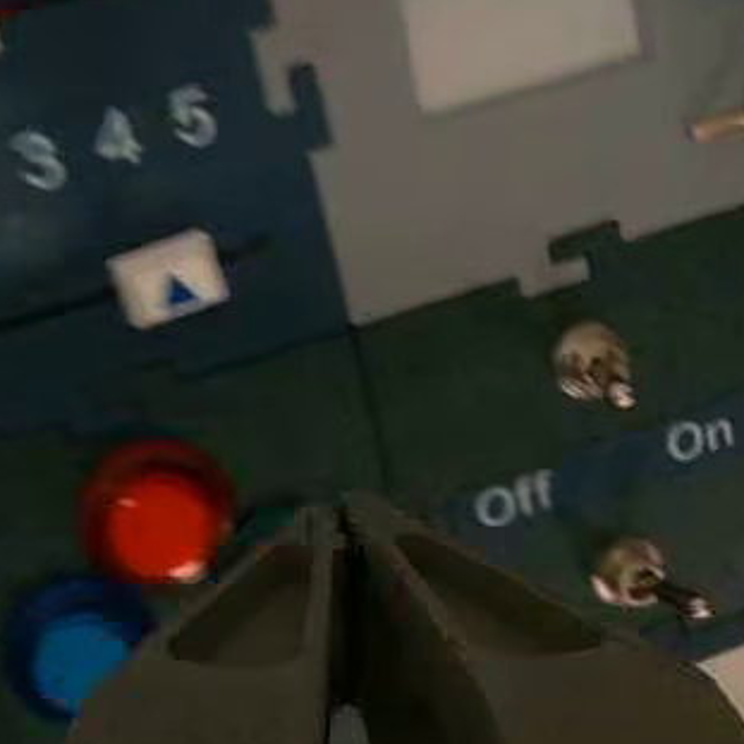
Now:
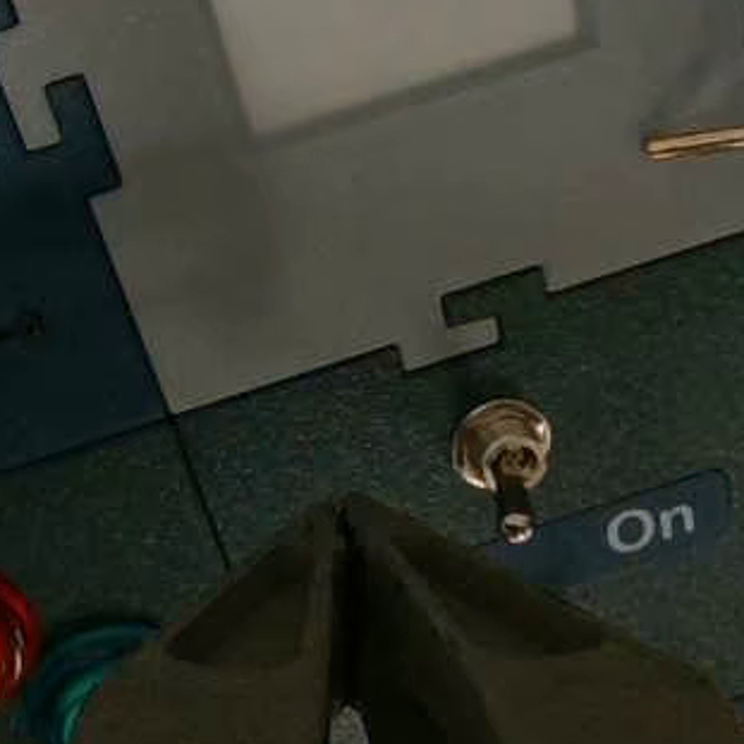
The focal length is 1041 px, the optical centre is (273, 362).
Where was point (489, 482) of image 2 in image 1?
[582, 393]
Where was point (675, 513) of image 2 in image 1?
[719, 427]
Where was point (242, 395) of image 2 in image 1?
[404, 313]
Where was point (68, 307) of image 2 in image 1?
[286, 235]
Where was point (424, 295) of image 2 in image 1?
[536, 238]
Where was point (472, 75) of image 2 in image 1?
[571, 77]
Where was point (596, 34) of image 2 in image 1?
[653, 51]
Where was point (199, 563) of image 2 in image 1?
[363, 455]
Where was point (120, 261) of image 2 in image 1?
[326, 202]
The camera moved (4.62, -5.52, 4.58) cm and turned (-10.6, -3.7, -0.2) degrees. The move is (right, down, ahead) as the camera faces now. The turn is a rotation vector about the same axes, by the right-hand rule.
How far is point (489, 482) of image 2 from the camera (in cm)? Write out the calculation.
Match in image 1: (582, 393)
Lens distortion: small
With the camera's turn undone = (582, 393) rotated by (10.6, 3.7, 0.2) degrees = (661, 199)
Shift in y = 199 - 482 = -283 px
Pixels from centre = 199 - 362 = -163 px
Depth = (focal length * move down - pixels from centre * move ahead) / shift = (1041 * (-5.52) - (-163) * 4.58) / (-283) = (-5746.32 - (-746.54)) / (-283) = -4999.78 / (-283) = 17.7 cm
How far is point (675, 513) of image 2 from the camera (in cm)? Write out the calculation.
Match in image 1: (719, 427)
Lens distortion: small
With the camera's turn undone = (719, 427) rotated by (10.6, 3.7, 0.2) degrees = (804, 234)
Shift in y = 234 - 513 = -279 px
Pixels from centre = 234 - 362 = -128 px
Depth = (focal length * move down - pixels from centre * move ahead) / shift = (1041 * (-5.52) - (-128) * 4.58) / (-279) = (-5746.32 - (-586.24)) / (-279) = -5160.08 / (-279) = 18.5 cm
